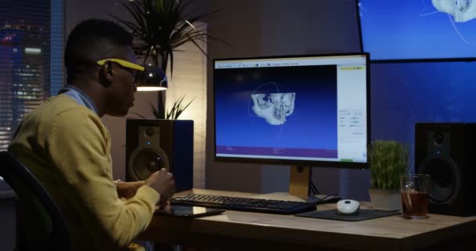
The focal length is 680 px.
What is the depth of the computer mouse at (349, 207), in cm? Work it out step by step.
Edges: (336, 206), (359, 206)
Actual span ≈ 7.0 cm
Span in the image = 359 − 336 = 23 px
Depth = focal length × actual span ÷ span in the image = 680 × 7.0 ÷ 23 = 207.0 cm
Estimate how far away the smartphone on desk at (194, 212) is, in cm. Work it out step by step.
Edges: (158, 209), (220, 214)
Actual span ≈ 19.3 cm
Span in the image = √((220 − 158)² + (214 − 209)²) = 62 px
Depth = focal length × actual span ÷ span in the image = 680 × 19.3 ÷ 62 = 211.7 cm
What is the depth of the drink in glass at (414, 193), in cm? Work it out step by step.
Edges: (414, 174), (414, 218)
Actual span ≈ 13.1 cm
Span in the image = 218 − 174 = 44 px
Depth = focal length × actual span ÷ span in the image = 680 × 13.1 ÷ 44 = 202.5 cm
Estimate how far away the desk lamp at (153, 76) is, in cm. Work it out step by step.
Edges: (135, 78), (167, 78)
Actual span ≈ 12.4 cm
Span in the image = 167 − 135 = 32 px
Depth = focal length × actual span ÷ span in the image = 680 × 12.4 ÷ 32 = 263.5 cm
